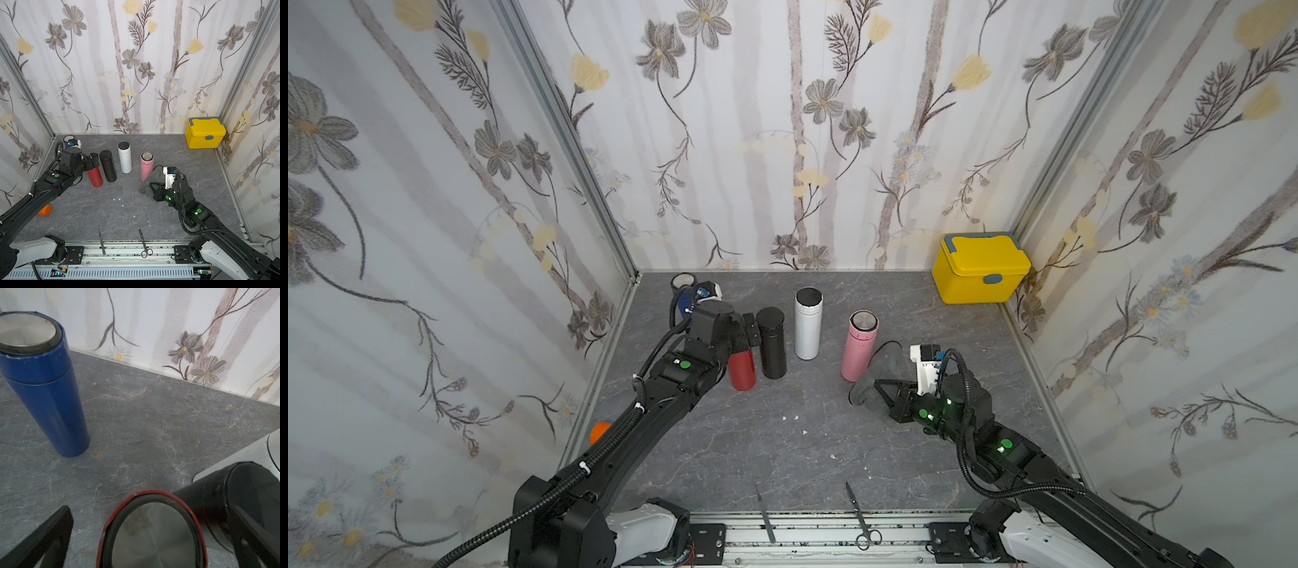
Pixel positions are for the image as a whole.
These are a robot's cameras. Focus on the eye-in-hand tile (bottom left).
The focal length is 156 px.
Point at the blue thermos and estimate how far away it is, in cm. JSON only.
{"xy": [40, 385], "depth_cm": 14.9}
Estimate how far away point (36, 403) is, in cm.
16.5
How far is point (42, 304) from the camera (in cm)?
37.4
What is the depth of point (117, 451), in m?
0.329
